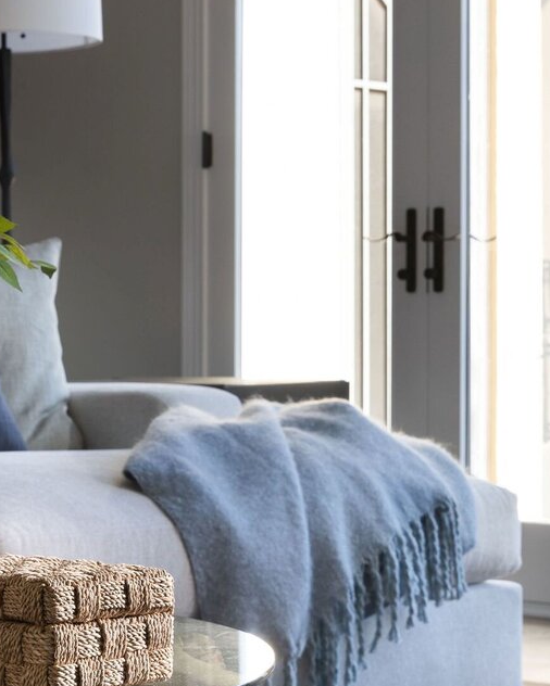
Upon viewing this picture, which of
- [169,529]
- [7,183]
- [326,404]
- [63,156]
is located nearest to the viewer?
[169,529]

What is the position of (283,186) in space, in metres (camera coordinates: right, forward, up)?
(0.02, 4.90, 0.43)

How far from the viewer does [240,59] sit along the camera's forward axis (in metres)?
5.00

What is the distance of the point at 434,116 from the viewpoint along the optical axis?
462 cm

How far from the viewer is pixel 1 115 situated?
4465 mm

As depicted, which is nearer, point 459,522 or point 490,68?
point 459,522

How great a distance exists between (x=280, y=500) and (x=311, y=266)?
2.31 metres

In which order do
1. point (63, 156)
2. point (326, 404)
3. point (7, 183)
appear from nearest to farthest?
1. point (326, 404)
2. point (7, 183)
3. point (63, 156)

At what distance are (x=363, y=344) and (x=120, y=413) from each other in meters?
1.57

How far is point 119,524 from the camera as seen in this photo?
7.96 feet

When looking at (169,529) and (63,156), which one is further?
(63,156)

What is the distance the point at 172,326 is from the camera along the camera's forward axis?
5.13 m

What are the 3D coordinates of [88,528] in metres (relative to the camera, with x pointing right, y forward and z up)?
(-0.25, 2.38, -0.25)

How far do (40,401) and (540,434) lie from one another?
1586mm

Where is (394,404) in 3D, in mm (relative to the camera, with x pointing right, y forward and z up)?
(312, 4686, -161)

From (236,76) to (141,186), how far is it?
45 cm

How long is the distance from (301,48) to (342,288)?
673mm

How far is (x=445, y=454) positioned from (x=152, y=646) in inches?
66.2

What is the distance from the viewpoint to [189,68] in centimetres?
509

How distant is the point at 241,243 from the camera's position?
197 inches

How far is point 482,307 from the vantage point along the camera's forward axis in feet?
14.9

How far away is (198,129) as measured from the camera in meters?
5.08
